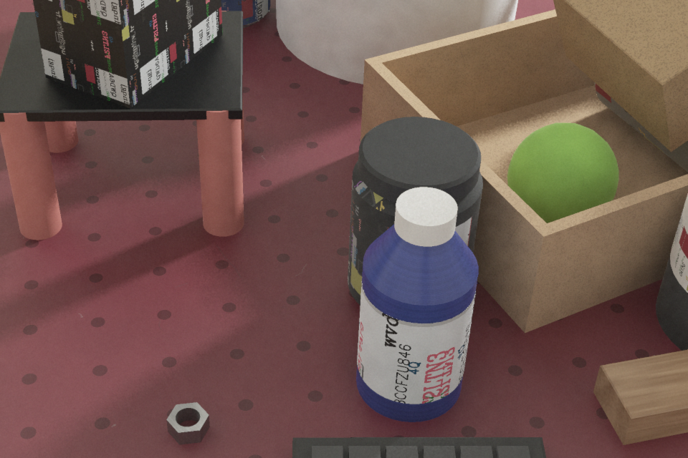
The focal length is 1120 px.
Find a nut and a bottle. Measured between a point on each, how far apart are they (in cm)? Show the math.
Nut: at (186, 415), depth ≈ 60.0 cm
Bottle: at (416, 310), depth ≈ 55.2 cm
Offset in the image plane ≈ 13.3 cm
Depth offset = 60.0 − 55.2 = 4.8 cm
Distance = √(offset in the image plane² + depth offset²) = √(13.3² + 4.8²) = 14.1 cm
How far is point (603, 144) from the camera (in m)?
0.695
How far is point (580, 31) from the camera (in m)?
0.728
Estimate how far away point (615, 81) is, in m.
0.727
